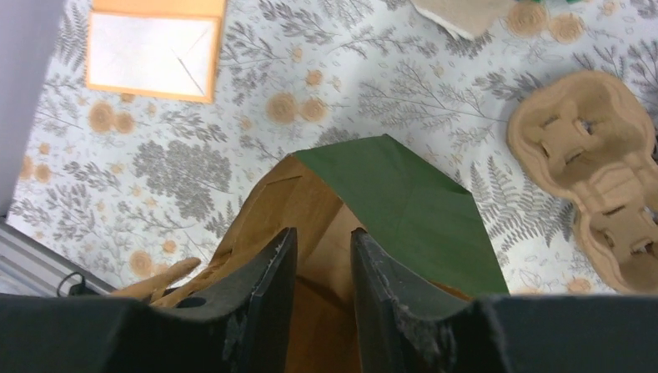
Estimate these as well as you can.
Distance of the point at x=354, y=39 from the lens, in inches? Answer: 16.8 in
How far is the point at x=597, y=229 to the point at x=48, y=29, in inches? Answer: 30.3 in
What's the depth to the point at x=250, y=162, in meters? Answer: 0.466 m
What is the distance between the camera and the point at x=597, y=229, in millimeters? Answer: 366 mm
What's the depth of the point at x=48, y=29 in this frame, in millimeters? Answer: 534 mm
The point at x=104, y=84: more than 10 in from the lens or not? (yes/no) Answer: yes
